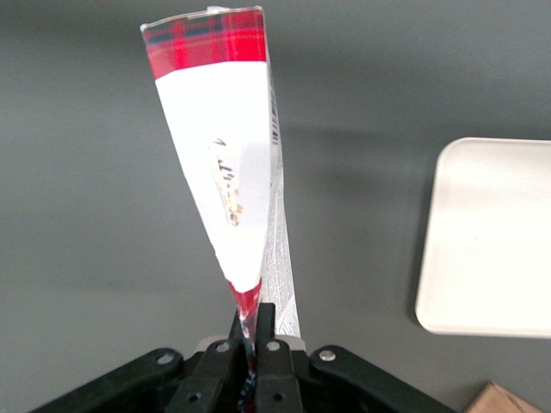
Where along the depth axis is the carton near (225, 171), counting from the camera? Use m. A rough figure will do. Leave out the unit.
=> 0.13
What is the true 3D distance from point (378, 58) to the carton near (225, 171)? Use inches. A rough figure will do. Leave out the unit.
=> 13
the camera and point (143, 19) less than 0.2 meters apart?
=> No
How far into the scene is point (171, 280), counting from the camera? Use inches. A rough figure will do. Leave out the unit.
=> 18
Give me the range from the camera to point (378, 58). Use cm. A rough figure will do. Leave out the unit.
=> 39
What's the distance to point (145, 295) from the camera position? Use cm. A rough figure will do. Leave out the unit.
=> 46
